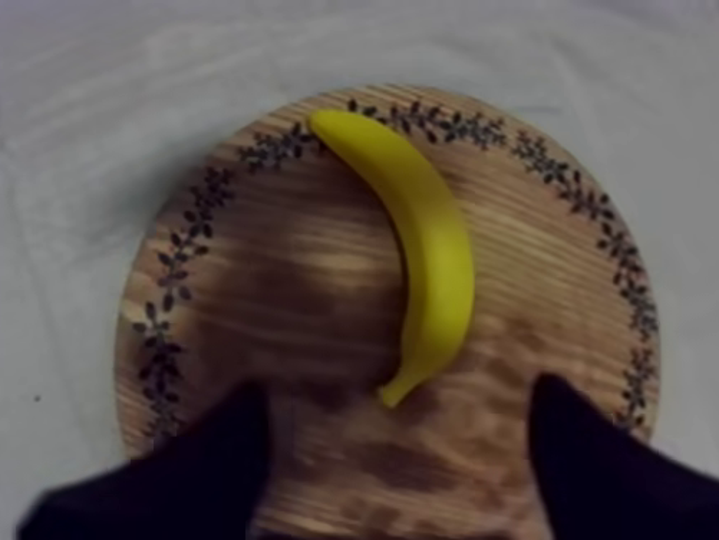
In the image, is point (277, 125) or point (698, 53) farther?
point (698, 53)

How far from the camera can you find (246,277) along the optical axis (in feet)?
0.902

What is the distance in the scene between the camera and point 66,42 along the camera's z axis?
0.272m

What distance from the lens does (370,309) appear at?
0.286 metres

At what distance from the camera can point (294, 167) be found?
0.931ft

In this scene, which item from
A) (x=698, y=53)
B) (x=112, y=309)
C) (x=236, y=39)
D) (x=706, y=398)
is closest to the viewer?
(x=112, y=309)

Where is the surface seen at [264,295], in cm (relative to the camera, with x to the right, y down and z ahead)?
(-4.7, 1.2, 27.6)

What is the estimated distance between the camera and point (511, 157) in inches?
11.88

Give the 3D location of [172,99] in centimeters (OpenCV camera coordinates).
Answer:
(-10.2, -9.1, 27.9)

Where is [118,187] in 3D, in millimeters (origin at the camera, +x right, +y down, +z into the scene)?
(-126, -42, 270)

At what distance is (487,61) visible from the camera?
313 mm

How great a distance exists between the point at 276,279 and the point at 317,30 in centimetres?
14.2

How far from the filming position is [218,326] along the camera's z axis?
0.884ft

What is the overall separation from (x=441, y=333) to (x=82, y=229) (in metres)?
0.190

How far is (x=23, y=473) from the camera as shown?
0.800ft

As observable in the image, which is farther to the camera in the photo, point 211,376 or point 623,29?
point 623,29

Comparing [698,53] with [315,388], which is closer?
[315,388]

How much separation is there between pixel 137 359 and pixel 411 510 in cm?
16.0

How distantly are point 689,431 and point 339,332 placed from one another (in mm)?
241

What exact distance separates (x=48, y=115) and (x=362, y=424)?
0.784ft

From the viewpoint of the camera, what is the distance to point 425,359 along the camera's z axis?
26.6 cm

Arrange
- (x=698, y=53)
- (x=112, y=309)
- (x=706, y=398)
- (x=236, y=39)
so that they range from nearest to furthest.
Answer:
(x=112, y=309) < (x=236, y=39) < (x=706, y=398) < (x=698, y=53)

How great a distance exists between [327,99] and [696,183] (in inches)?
10.06
